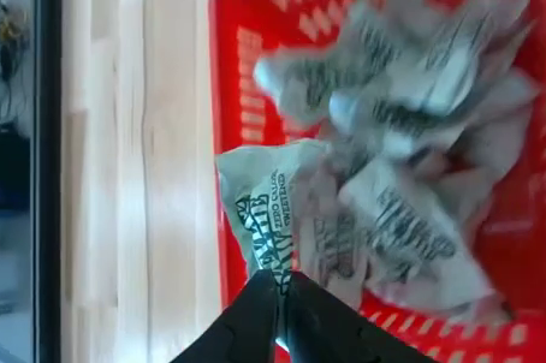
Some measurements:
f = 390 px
Q: Someone wants to drag the stray packet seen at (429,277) to the red basket seen at (539,239). Do they drag it right or left in the picture?
A: right
Q: Is a gripper opening of 6 centimeters wide enough to fit around the stray packet? (yes/no)
A: yes
